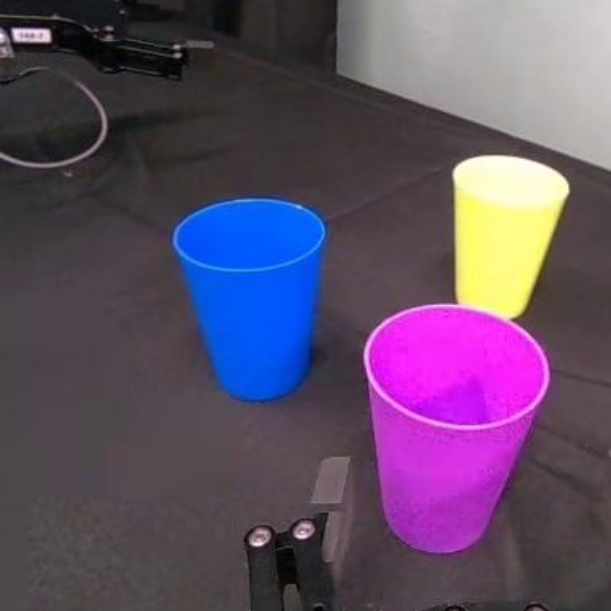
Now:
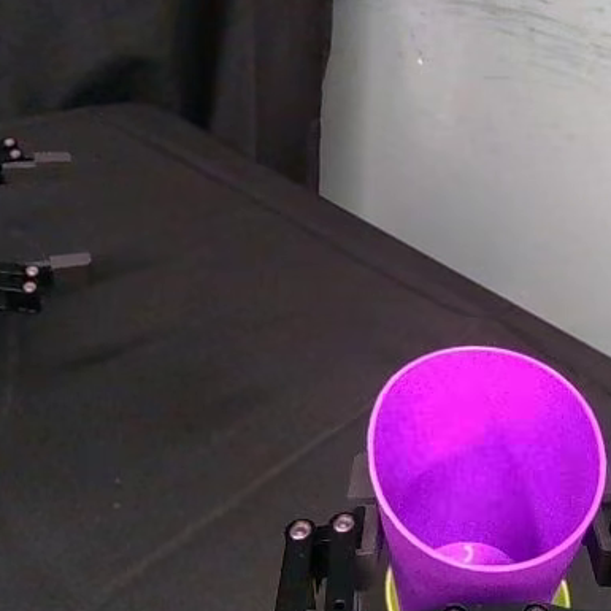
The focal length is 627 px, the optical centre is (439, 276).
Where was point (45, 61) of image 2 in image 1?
out of view
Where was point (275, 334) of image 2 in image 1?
[330, 147]
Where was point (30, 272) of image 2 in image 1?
[176, 47]
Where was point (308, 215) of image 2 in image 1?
[340, 87]
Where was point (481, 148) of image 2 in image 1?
[476, 55]
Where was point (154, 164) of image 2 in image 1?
[205, 57]
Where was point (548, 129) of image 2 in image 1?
[532, 30]
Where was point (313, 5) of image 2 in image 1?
out of view
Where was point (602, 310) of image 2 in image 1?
hidden
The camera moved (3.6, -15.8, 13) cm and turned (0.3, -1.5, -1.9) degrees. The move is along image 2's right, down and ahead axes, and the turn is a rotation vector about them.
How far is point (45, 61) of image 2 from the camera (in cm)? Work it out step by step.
Match in image 1: out of view, so can't triangulate
Estimated depth ≈ 70.1 cm
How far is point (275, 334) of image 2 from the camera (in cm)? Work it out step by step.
Match in image 1: (330, 147)
Lens distortion: small
Corrected for the turn = (330, 147) rotated by (-0.3, 1.5, 1.9) degrees = (351, 148)
Shift in y = 148 - 334 = -186 px
Pixels from centre = 148 - 276 = -128 px
Depth = (focal length · move down - pixels from centre · move ahead) / shift = (627 · (-15.8) - (-128) · 13) / (-186) = (-9906.6 - (-1664)) / (-186) = -8242.6 / (-186) = 44.3 cm
